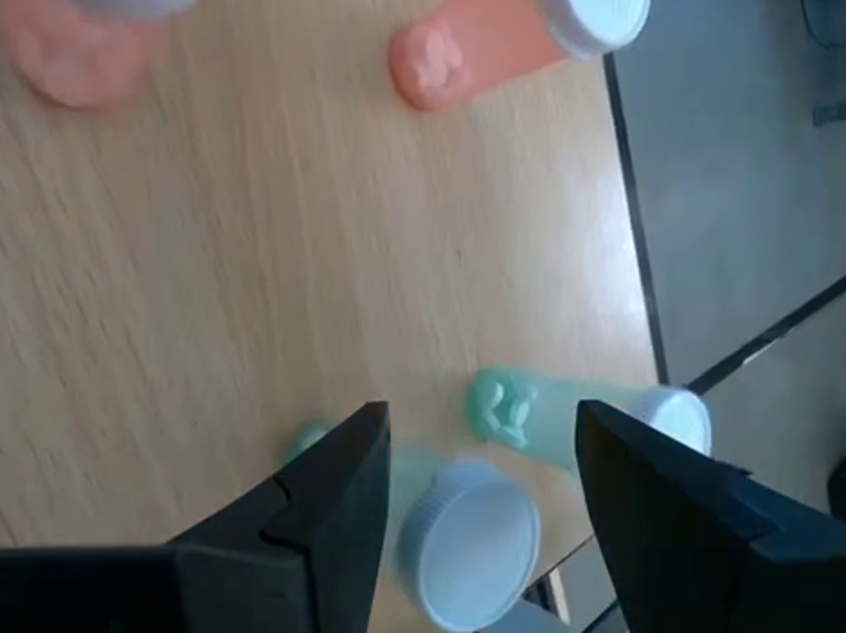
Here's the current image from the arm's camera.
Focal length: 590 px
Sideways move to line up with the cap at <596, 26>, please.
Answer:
It comes to 18 millimetres right.
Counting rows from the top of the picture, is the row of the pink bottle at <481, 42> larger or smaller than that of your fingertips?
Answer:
The row number is smaller for the pink bottle at <481, 42>.
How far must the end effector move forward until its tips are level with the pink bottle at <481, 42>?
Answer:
Approximately 47 millimetres.
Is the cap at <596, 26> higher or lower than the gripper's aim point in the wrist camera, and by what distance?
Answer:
Estimate: 69 millimetres up.
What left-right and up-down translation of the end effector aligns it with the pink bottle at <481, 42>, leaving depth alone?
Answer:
1 millimetre left and 69 millimetres up, roughly.
